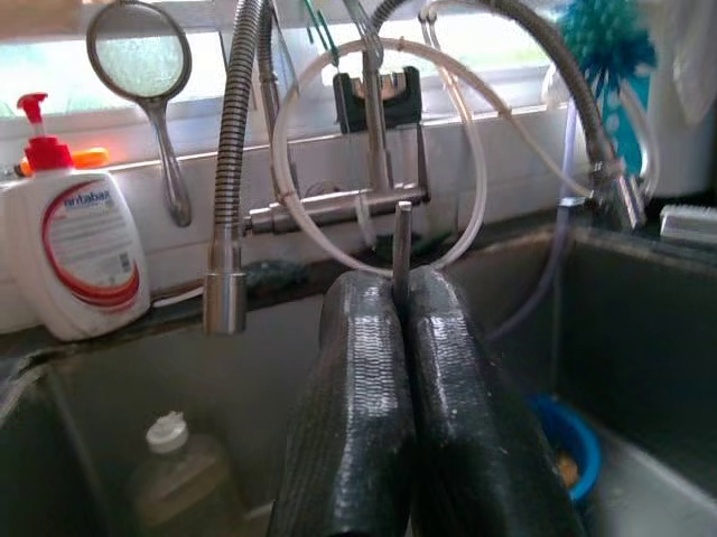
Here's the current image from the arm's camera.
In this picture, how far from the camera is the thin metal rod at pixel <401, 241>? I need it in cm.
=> The camera is 9.7 cm from the thin metal rod at pixel <401, 241>.
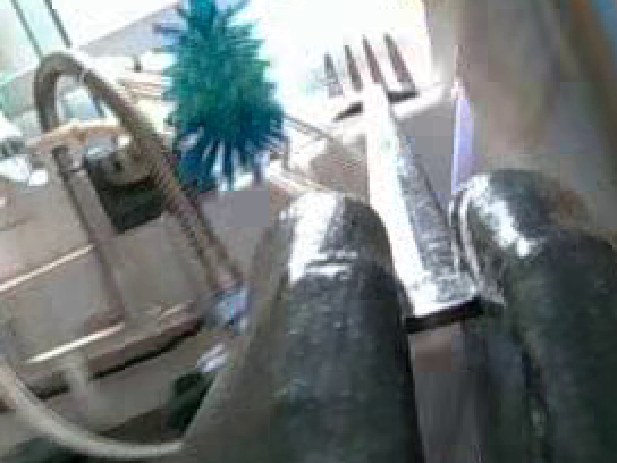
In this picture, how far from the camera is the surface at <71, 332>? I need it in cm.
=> The camera is 64.5 cm from the surface at <71, 332>.
